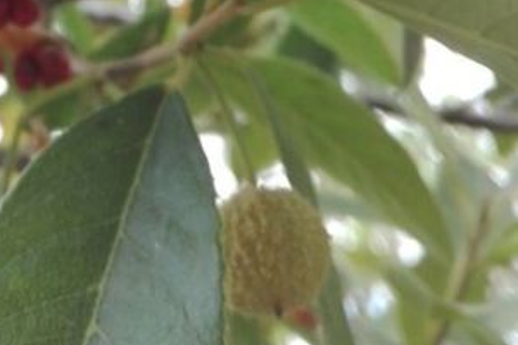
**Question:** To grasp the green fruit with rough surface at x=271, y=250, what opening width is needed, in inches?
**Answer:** 0.6 inches

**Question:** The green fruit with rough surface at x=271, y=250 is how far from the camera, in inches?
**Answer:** 10.3 inches

